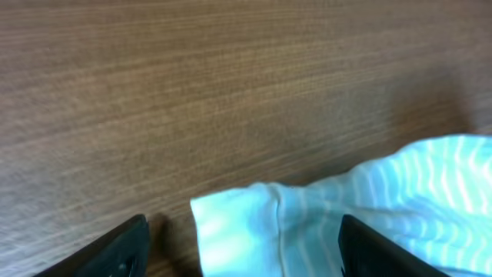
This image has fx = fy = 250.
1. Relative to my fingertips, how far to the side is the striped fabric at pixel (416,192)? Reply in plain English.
Centering the tool tip on the striped fabric calls for a sideways translation of 9.4 centimetres to the right.
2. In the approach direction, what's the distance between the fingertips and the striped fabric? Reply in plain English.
Depth-wise, along the approach, the striped fabric lies in front of the fingers by 3.9 centimetres.
